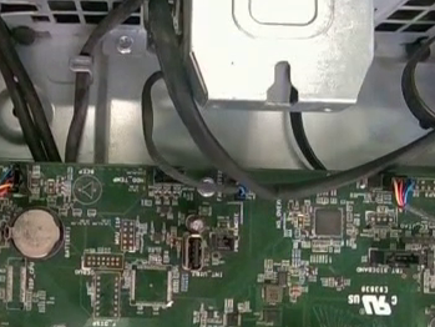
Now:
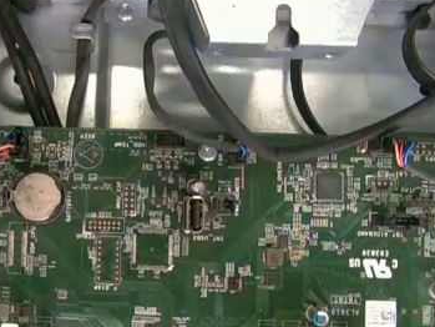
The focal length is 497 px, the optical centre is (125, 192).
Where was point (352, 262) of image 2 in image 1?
[351, 299]
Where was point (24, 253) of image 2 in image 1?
[23, 289]
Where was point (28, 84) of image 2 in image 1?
[26, 117]
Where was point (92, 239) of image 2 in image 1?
[91, 274]
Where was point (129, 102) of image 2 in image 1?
[128, 135]
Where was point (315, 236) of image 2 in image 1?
[315, 272]
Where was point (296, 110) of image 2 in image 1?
[295, 144]
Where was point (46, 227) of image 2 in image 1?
[45, 263]
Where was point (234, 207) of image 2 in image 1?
[234, 244]
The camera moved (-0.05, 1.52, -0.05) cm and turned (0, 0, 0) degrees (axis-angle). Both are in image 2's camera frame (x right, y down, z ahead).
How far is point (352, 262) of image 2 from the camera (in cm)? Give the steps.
Same point in image 1: (351, 299)
Lens distortion: small
Without the rotation = (351, 299) rotated by (0, 0, 0) degrees = (351, 299)
Parallax in y = 299 - 262 = 37 px
Pixels from centre = 299 - 192 = 107 px
Depth = (focal length * move down - pixels from centre * move ahead) / parallax = (497 * 1.52 - 107 * (-0.05)) / 37 = (755.44 - (-5.35)) / 37 = 760.79 / 37 = 20.6 cm
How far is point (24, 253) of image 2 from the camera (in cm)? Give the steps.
Same point in image 1: (23, 289)
Lens distortion: small
Without the rotation = (23, 289) rotated by (0, 0, 0) degrees = (23, 289)
Parallax in y = 289 - 253 = 36 px
Pixels from centre = 289 - 192 = 97 px
Depth = (focal length * move down - pixels from centre * move ahead) / parallax = (497 * 1.52 - 97 * (-0.05)) / 36 = (755.44 - (-4.85)) / 36 = 760.29 / 36 = 21.1 cm
